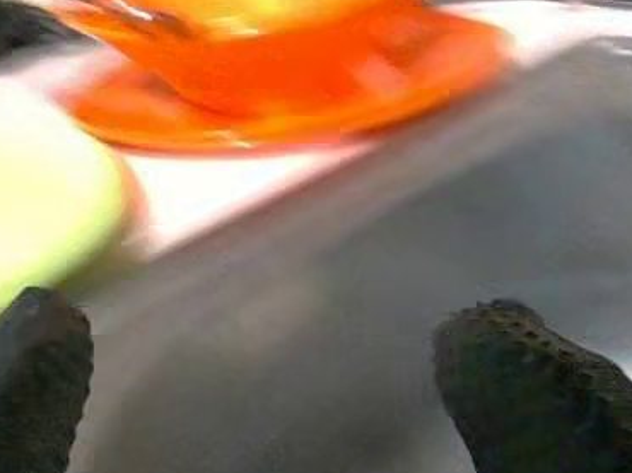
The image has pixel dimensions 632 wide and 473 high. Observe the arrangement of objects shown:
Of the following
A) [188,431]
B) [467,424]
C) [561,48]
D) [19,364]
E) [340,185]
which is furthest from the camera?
[561,48]

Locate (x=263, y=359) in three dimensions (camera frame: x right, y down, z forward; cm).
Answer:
(-1.8, 4.3, 23.5)

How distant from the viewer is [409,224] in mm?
280

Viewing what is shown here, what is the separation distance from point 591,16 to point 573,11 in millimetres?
12

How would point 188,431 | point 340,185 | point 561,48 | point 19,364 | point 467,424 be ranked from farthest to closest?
point 561,48, point 340,185, point 188,431, point 467,424, point 19,364

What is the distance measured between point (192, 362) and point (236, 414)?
2.7cm

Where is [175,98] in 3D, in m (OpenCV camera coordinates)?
(-0.072, -0.071, 0.344)

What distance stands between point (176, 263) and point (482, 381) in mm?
151

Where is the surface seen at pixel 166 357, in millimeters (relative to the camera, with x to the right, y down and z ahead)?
(-46, 37, 202)

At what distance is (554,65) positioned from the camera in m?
0.341

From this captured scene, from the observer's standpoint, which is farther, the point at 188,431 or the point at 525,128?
the point at 525,128

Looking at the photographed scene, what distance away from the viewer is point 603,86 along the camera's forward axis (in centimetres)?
32.0

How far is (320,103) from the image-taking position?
1.036ft

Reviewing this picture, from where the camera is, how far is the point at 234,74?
311mm

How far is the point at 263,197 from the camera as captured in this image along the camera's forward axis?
0.269 metres

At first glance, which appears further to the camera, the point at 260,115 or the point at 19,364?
the point at 260,115

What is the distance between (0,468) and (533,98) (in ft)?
0.972

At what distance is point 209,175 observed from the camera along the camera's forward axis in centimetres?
28.8

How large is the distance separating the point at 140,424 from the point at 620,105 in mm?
251

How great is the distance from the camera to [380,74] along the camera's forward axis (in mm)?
324

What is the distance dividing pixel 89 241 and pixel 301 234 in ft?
0.245

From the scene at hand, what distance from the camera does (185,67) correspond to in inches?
12.28

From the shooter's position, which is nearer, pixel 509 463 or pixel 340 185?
pixel 509 463
